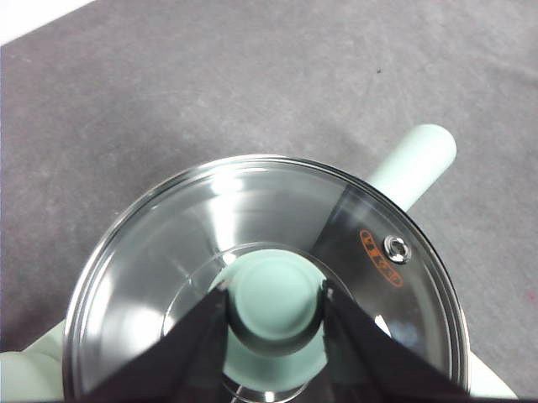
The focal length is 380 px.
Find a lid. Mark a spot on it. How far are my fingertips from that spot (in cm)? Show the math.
Where the fingertips would meet: at (278, 293), depth ≈ 12.3 cm
Lid: at (318, 224), depth ≈ 18.8 cm
Ahead = object depth - fingertip depth = 18.8 - 12.3 = 6.5 cm
Right of the fingertips ≈ 2.0 cm
Down from the fingertips ≈ -1.8 cm
Straight-line distance = √(ahead² + right² + down²) = √(6.5² + 2.0² + (-1.8)²) = 7.0 cm
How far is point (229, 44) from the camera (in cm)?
41.6
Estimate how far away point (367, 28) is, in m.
0.44
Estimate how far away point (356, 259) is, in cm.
18.0
